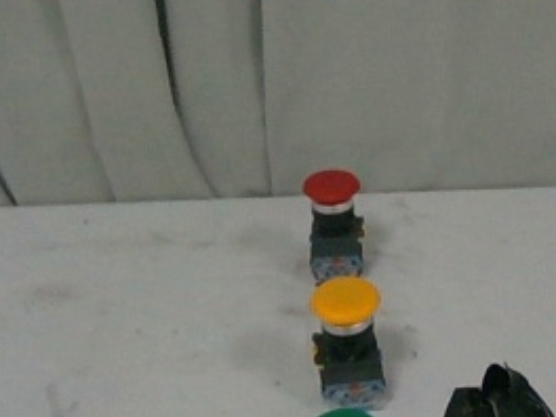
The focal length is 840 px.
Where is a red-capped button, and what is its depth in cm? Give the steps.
Location: (327, 186)
Endpoints: (304, 188), (359, 188)
Apparent size = 359 − 304 = 55 px
Actual size ≈ 3.6 cm
Distance = focal length × actual size / apparent size = 840 × 3.6 / 55 = 55.0 cm
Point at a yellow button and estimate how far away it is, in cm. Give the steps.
Location: (346, 300)
Endpoints: (312, 301), (380, 301)
Apparent size = 380 − 312 = 68 px
Actual size ≈ 3.6 cm
Distance = focal length × actual size / apparent size = 840 × 3.6 / 68 = 44.5 cm
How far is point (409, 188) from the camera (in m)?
0.69
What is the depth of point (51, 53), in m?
0.60
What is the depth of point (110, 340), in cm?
54.9
